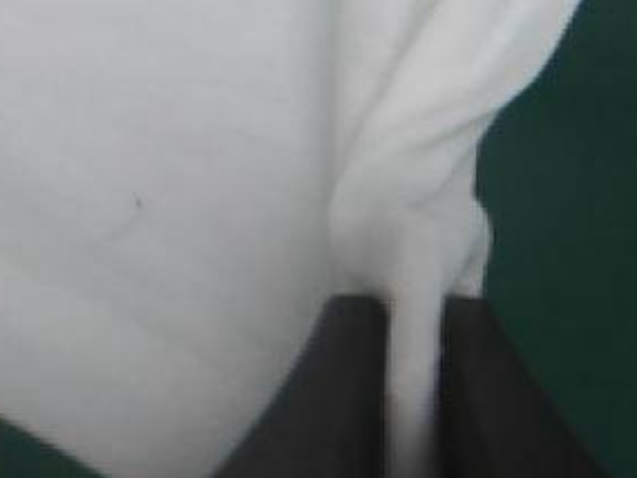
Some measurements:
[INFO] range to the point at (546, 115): 19cm
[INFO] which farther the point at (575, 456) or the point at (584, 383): the point at (584, 383)
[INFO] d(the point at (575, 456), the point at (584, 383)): 12cm
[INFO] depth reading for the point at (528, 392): 10cm
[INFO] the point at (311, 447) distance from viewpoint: 9cm
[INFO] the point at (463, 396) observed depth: 10cm
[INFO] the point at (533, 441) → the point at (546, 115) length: 11cm
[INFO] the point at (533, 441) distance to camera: 9cm
